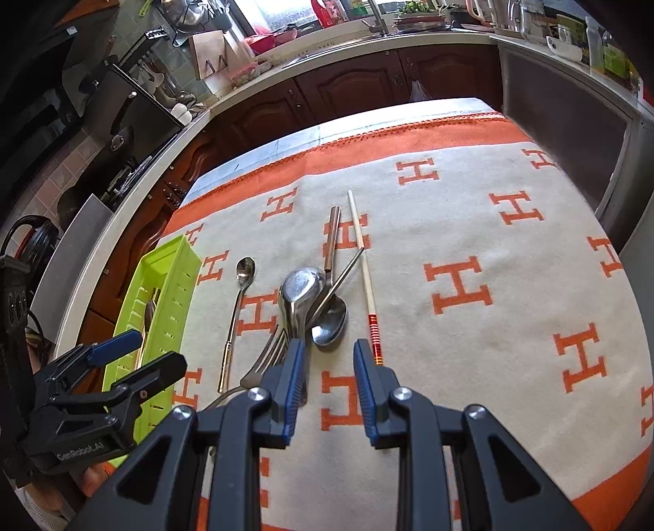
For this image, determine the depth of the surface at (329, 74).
24.6 in

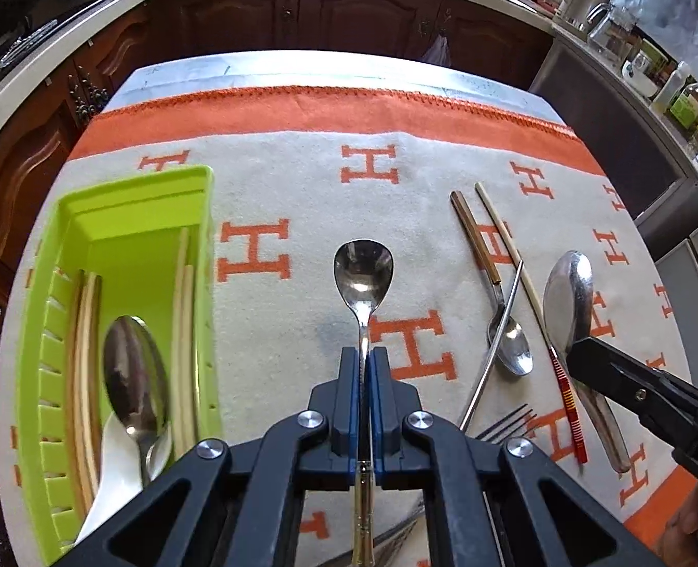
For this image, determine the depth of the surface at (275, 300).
7.1 in

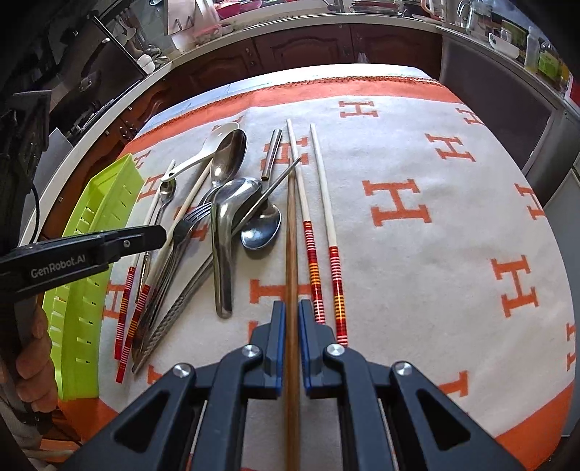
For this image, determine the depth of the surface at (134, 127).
19.4 in

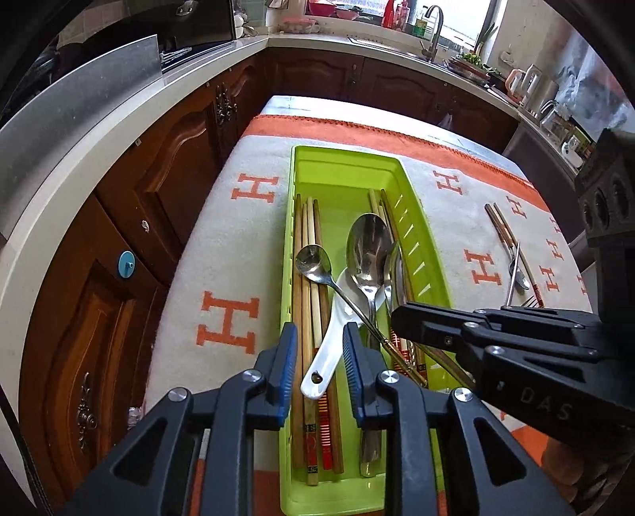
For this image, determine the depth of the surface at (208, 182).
19.8 in

